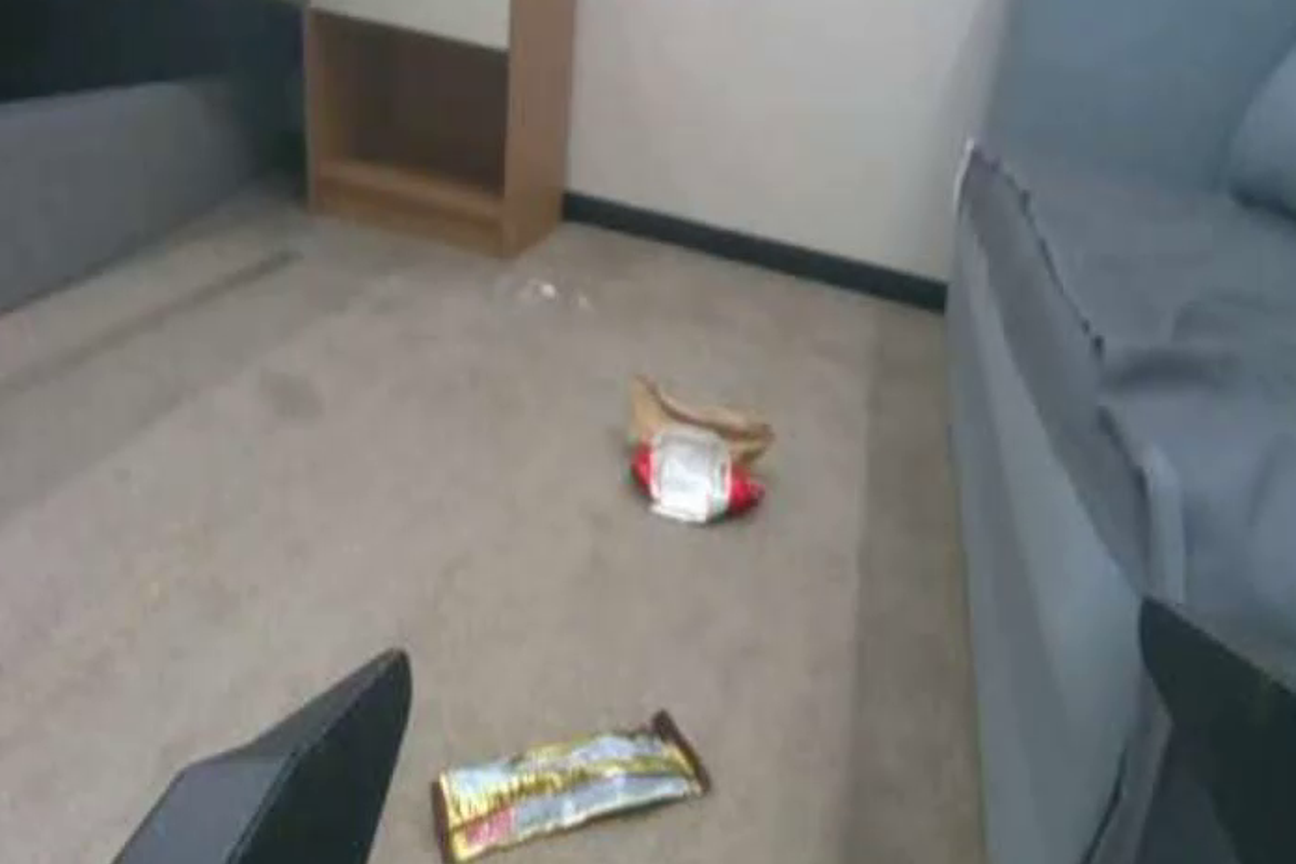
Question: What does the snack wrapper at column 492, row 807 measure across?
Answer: Somewhere near 0.058 metres.

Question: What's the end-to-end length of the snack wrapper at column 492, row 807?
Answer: It's 0.205 metres long.

